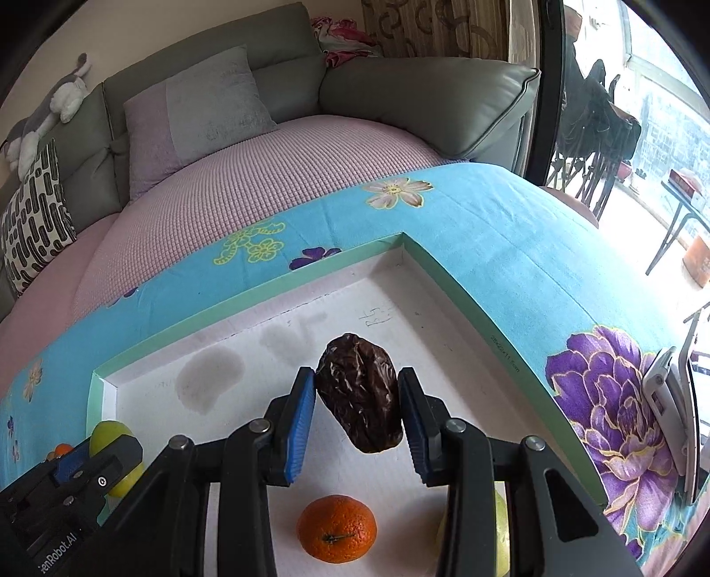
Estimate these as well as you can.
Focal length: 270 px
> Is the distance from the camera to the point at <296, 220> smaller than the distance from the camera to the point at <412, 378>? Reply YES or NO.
NO
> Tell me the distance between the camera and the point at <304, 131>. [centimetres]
48.2
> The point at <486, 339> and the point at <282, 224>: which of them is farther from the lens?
point at <282, 224>
